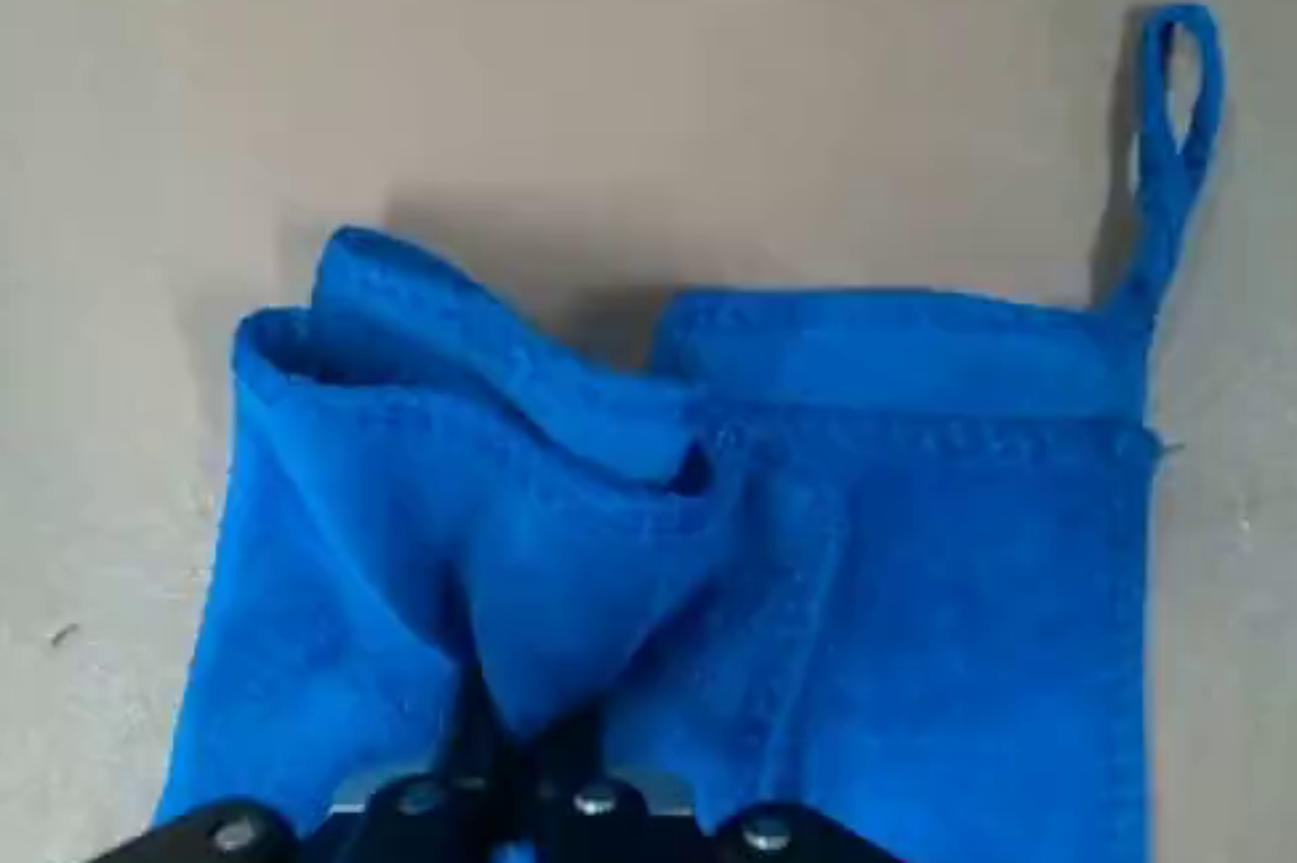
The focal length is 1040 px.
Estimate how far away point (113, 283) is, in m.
0.17
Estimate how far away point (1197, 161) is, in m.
0.15
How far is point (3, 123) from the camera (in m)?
0.17
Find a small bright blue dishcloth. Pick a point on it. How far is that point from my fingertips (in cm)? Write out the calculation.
Where the fingertips would meet: pixel (535, 712), depth ≈ 15.6 cm
Small bright blue dishcloth: pixel (834, 547), depth ≈ 15.6 cm
Ahead = object depth - fingertip depth = 15.6 - 15.6 = 0.0 cm
Right of the fingertips ≈ 4.5 cm
Down from the fingertips ≈ -2.5 cm
Distance = √(ahead² + right² + down²) = √(0.0² + 4.5² + (-2.5)²) = 5.1 cm
